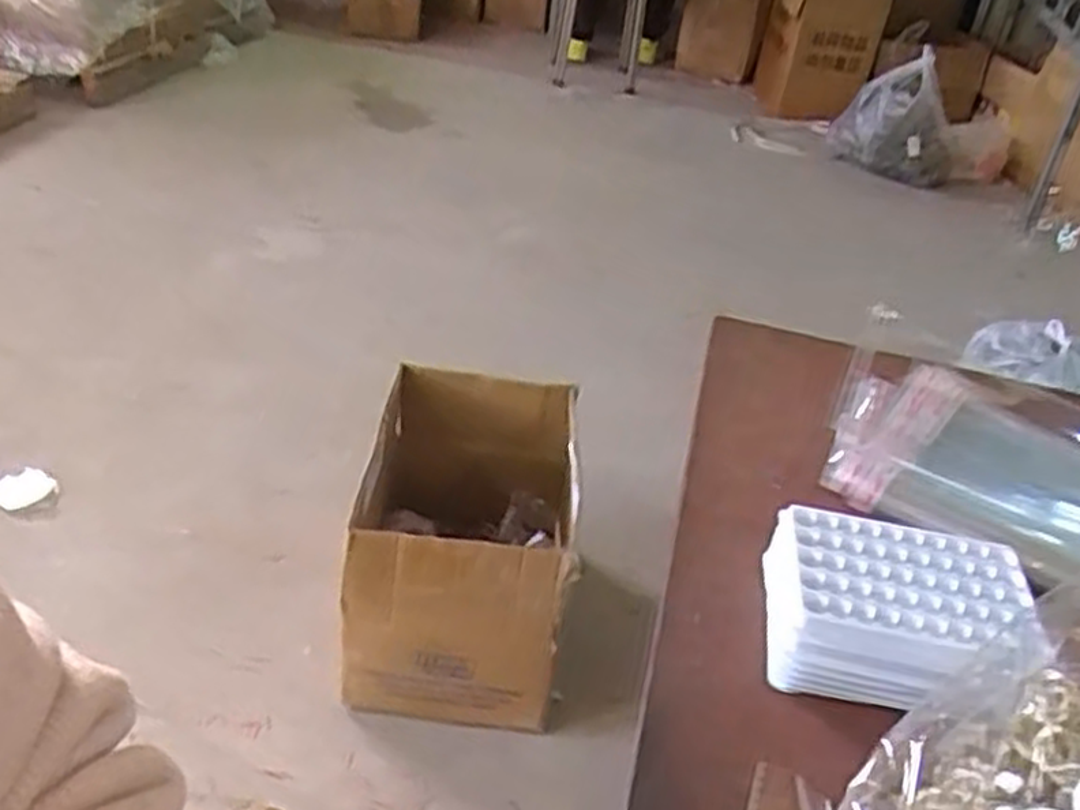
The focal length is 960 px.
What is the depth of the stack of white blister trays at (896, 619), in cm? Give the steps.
Opposite edges: (765, 603), (1033, 603)
True span ≈ 13.7 cm
Span in the image = 1033 - 765 = 268 px
Depth = focal length × true span / span in the image = 960 × 13.7 / 268 = 49.1 cm
